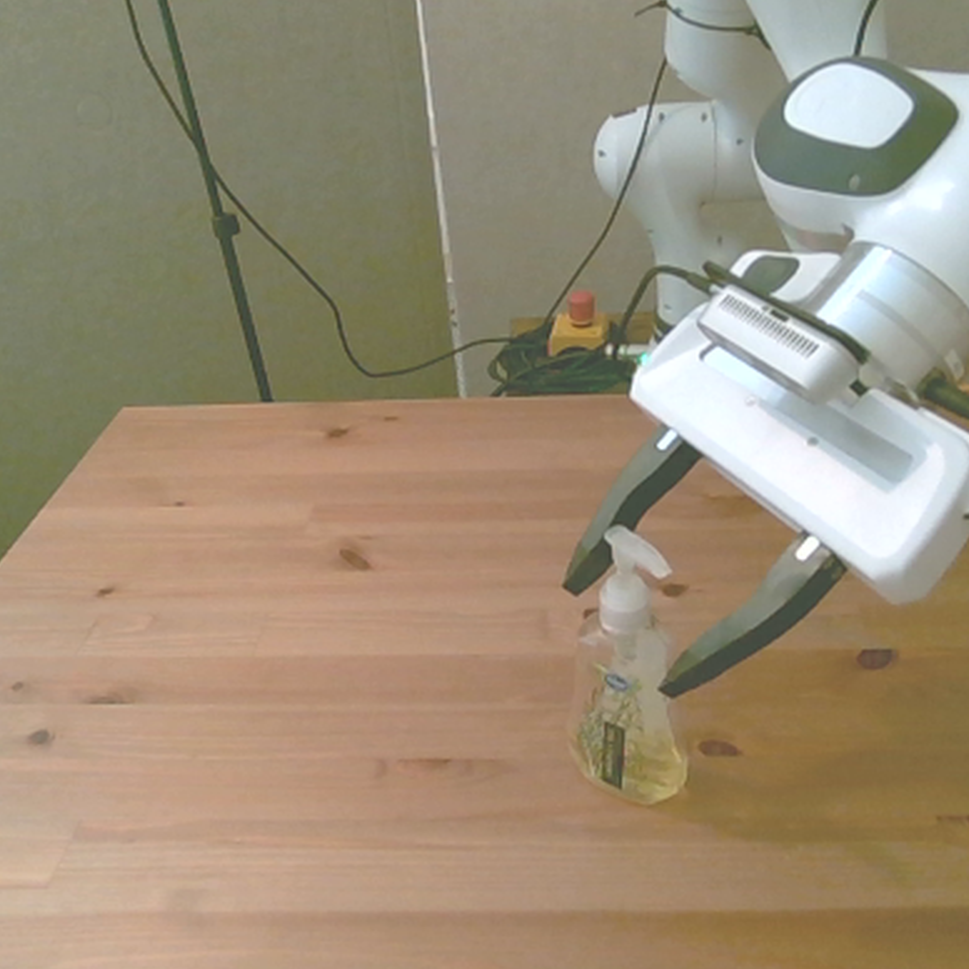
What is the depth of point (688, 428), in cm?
50.9
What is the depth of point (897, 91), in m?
0.476
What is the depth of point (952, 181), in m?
0.456
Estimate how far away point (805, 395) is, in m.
0.480
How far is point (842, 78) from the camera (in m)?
0.498
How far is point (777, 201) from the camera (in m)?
0.522
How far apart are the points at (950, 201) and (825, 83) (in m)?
0.099
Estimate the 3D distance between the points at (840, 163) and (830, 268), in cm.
5.3
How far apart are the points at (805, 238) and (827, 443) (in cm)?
14.0
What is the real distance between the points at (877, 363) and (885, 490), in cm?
6.0
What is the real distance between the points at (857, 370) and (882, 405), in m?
0.022
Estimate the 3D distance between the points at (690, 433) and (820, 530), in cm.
9.5
